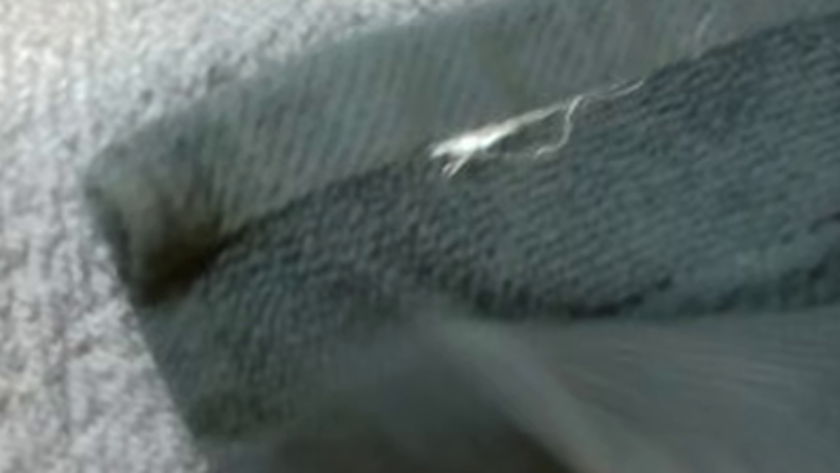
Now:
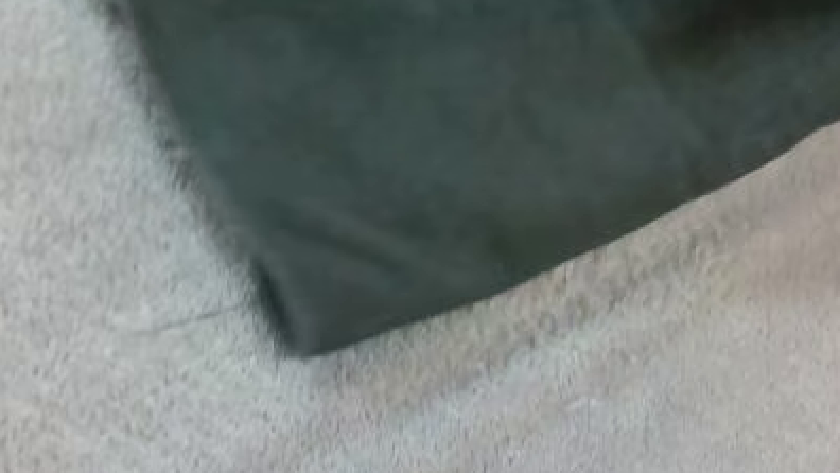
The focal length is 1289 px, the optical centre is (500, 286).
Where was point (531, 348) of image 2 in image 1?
out of view
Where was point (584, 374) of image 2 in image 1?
out of view
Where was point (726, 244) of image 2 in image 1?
out of view
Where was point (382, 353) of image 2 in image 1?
out of view
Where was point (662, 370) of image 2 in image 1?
out of view
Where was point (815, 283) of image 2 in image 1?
out of view
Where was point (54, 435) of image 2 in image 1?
out of view
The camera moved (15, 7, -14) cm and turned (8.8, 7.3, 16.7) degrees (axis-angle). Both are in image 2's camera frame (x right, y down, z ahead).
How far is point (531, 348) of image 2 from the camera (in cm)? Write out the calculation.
In image 1: out of view, so can't triangulate
Depth ≈ 39.4 cm
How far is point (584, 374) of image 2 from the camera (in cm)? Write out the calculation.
In image 1: out of view, so can't triangulate
Depth ≈ 40.3 cm
